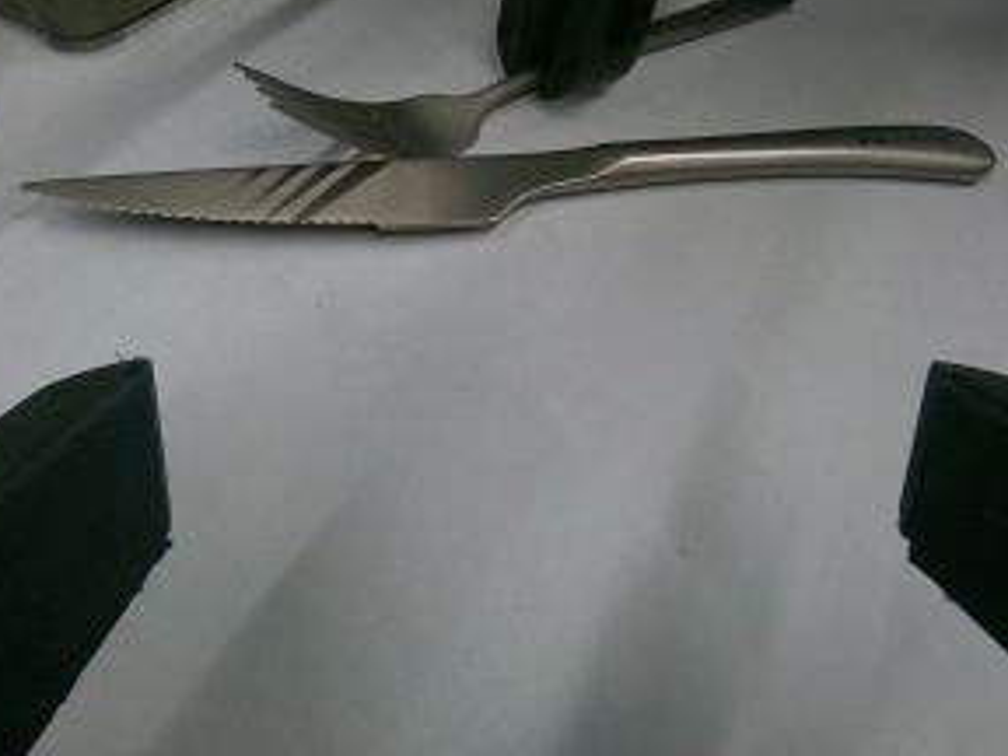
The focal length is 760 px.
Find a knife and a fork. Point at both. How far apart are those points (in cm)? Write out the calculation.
Knife: at (435, 194), depth ≈ 17.1 cm
Fork: at (418, 127), depth ≈ 18.7 cm
Difference across the image ≈ 2.0 cm
Depth difference = 18.7 − 17.1 = 1.6 cm
Straight-line distance = √(difference across the image² + depth difference²) = √(2.0² + 1.6²) = 2.6 cm
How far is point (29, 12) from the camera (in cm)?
19.1
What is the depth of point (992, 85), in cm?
23.5
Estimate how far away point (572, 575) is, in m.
0.125
